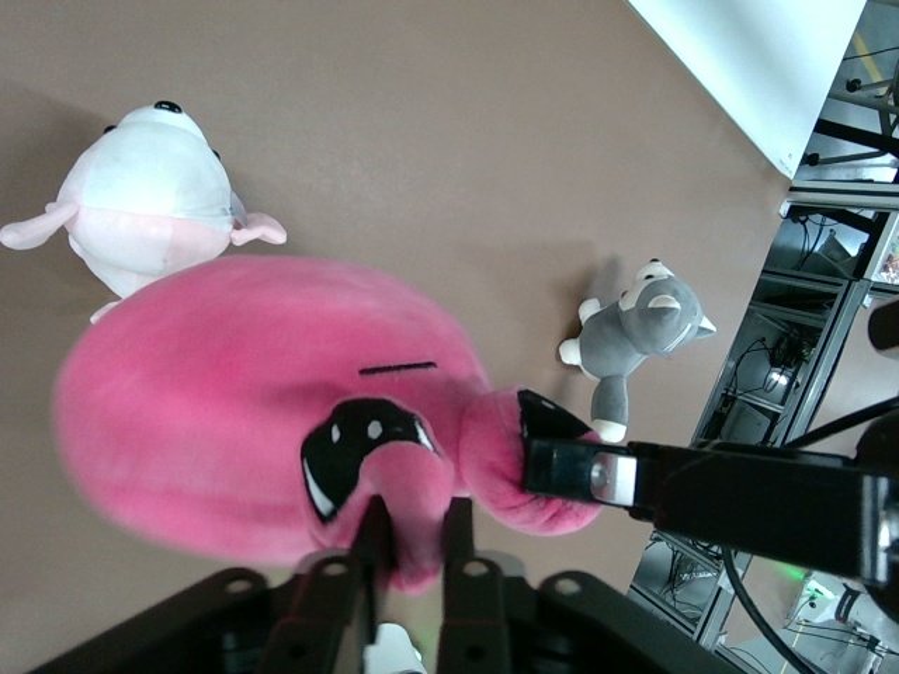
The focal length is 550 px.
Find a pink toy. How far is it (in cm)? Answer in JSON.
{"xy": [257, 393], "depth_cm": 20.4}
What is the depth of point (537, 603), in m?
0.11
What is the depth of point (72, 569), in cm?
51.7
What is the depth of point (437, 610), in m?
0.79
